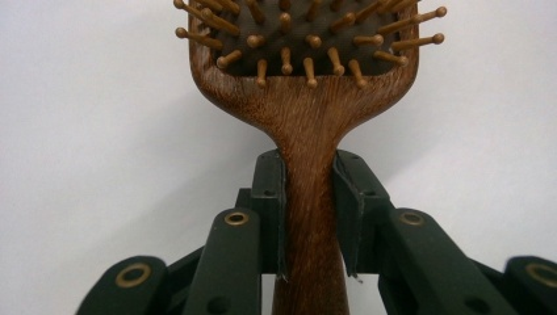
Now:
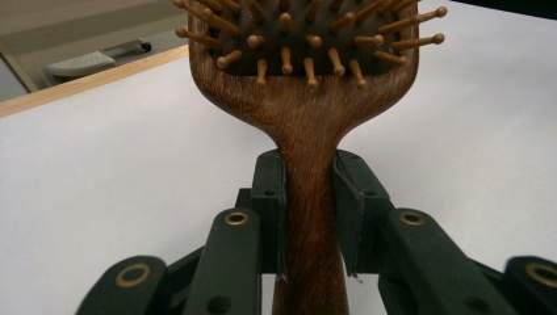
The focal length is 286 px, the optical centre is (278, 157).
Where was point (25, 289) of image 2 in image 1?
[108, 152]
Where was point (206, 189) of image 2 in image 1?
hidden
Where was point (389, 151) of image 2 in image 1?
[476, 36]
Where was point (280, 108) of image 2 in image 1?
moved
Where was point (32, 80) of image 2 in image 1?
out of view
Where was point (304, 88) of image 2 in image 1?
moved
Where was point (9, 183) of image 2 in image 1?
[55, 49]
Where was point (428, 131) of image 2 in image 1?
[524, 15]
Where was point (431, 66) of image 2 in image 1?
out of view
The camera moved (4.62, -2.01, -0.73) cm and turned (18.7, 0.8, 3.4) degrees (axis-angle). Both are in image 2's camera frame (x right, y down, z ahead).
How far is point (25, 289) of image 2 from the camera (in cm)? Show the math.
Same point in image 1: (108, 152)
Lens distortion: small
Corrected for the turn = (108, 152) rotated by (-18.7, -0.8, -3.4) degrees = (96, 260)
Shift in x = 96 − 25 = 71 px
Pixels from centre = 96 − 278 = -182 px
Depth = (focal length × move right − pixels from centre × move ahead) ÷ shift = (286 × 4.62 − (-182) × (-0.73)) ÷ 71 = (1321.32 − 132.86) ÷ 71 = 1188.46 ÷ 71 = 16.7 cm
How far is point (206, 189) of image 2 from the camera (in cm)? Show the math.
Same point in image 1: hidden, so can't triangulate
Estimated depth ≈ 21.4 cm
